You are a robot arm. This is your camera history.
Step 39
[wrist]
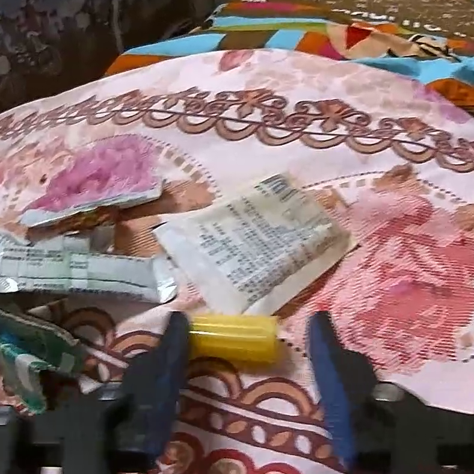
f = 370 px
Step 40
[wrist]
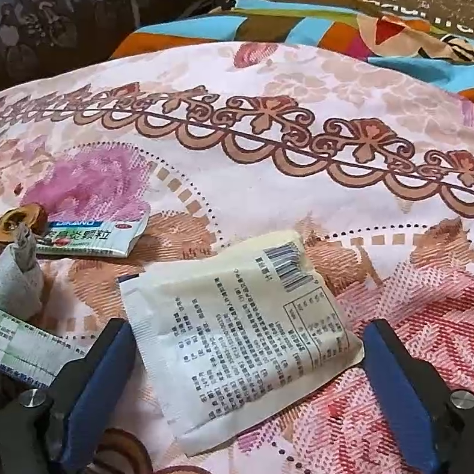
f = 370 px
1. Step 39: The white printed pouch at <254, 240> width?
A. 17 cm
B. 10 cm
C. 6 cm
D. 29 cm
C
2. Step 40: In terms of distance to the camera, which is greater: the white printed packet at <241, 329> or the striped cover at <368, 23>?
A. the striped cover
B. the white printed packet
A
